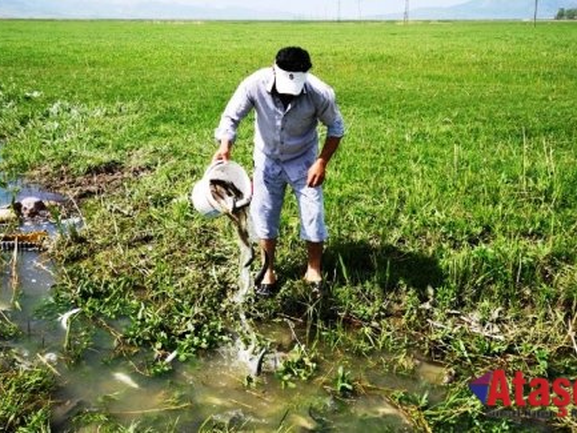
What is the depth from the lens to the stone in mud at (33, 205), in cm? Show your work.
Opposite edges: (19, 207), (46, 207)
Real size across the line of sight ≈ 30.1 cm
Apparent size = 46 - 19 = 27 px
Focal length ≈ 550 px
Distance from the camera = focal length × real size / apparent size = 550 × 30.1 / 27 = 613.1 cm
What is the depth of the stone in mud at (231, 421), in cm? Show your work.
Opposite edges: (212, 418), (255, 419)
Real size across the line of sight ≈ 25.2 cm
Apparent size = √((255 - 212)² + (419 - 418)²) = 43 px
Distance from the camera = focal length × real size / apparent size = 550 × 25.2 / 43 = 322.3 cm
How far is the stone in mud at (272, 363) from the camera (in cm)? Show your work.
Opposite edges: (263, 357), (287, 357)
Real size across the line of sight ≈ 17.0 cm
Apparent size = 287 - 263 = 24 px
Distance from the camera = focal length × real size / apparent size = 550 × 17.0 / 24 = 389.6 cm
